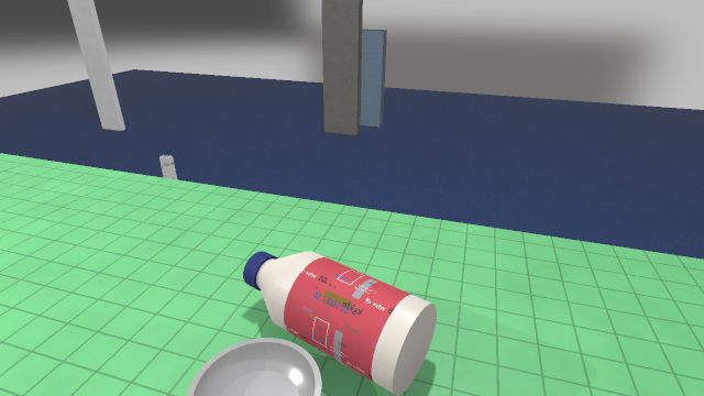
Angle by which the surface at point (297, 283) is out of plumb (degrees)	55
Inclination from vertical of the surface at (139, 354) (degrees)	90
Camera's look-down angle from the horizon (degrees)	27
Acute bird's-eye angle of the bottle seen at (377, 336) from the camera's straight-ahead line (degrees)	55
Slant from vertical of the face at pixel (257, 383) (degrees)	90
